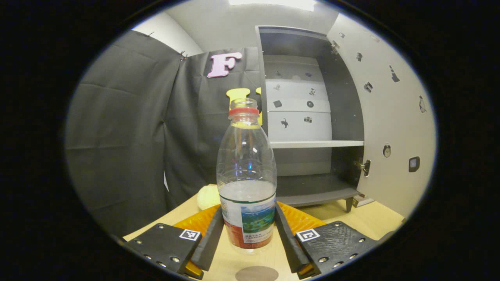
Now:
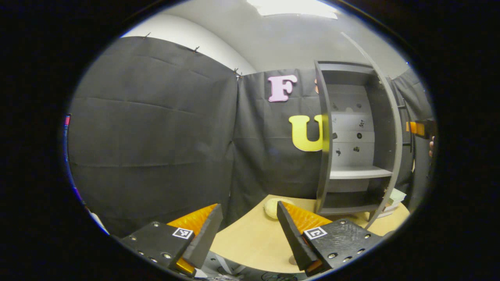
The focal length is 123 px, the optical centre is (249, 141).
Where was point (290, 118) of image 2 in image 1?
[228, 92]
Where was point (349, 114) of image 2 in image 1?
[296, 82]
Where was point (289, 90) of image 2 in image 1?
[231, 66]
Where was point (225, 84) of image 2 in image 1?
[166, 64]
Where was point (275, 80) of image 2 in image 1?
[219, 57]
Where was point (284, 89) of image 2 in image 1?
[226, 65]
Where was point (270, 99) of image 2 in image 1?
[209, 75]
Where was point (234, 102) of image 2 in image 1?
[171, 81]
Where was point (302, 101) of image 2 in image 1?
[244, 75]
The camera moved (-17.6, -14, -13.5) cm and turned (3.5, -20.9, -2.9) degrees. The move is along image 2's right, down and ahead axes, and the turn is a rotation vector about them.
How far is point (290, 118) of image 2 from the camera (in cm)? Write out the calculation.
In image 1: (228, 92)
Lens distortion: too large to triangulate
Depth by eye ≈ 98.2 cm
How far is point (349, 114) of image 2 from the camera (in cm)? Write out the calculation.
In image 1: (296, 82)
Lens distortion: too large to triangulate
Depth by eye ≈ 63.1 cm
